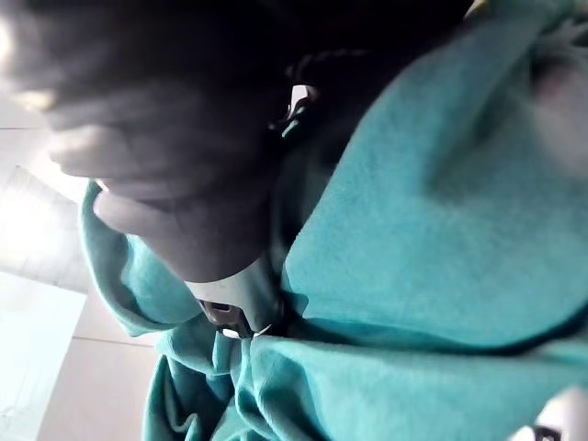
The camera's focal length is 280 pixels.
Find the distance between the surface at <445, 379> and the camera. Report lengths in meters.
I'd estimate 0.053 meters.
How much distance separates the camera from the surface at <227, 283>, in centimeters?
It's 7.2 centimeters away.
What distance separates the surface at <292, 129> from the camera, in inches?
Roughly 2.7 inches.
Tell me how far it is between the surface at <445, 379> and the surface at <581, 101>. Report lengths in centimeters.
That's roughly 5.4 centimeters.
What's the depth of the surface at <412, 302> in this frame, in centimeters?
Somewhere near 6.0 centimeters.
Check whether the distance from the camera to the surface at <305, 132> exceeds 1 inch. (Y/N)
Y
